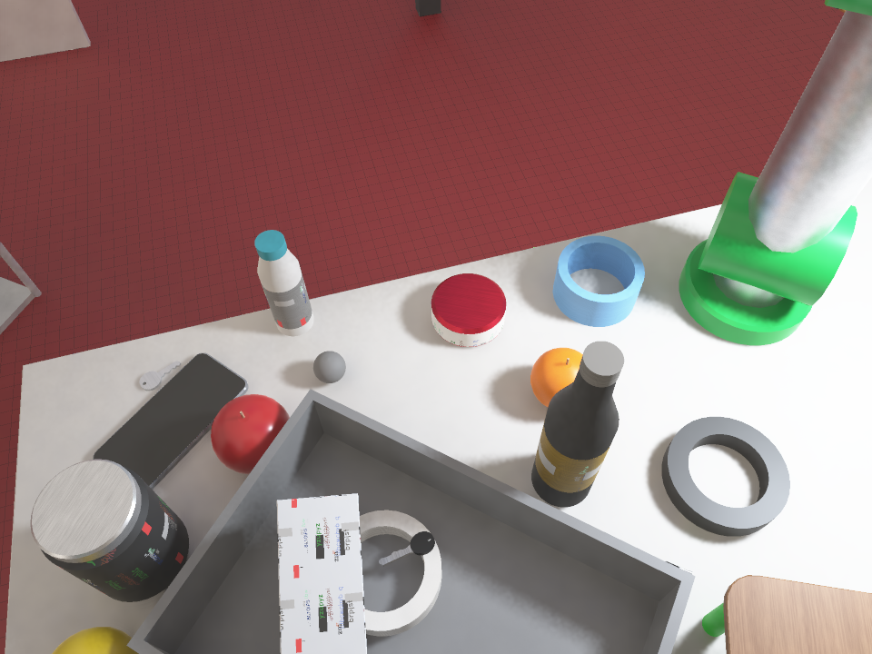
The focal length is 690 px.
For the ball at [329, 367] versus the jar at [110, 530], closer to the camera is the jar.
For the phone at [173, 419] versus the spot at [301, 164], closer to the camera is the phone at [173, 419].
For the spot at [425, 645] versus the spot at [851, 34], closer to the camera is the spot at [851, 34].
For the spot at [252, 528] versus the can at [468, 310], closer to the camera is the spot at [252, 528].
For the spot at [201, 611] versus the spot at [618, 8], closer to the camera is the spot at [201, 611].
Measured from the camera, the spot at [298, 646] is 0.505 metres away.
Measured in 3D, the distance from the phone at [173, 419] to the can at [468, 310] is 0.336 metres.
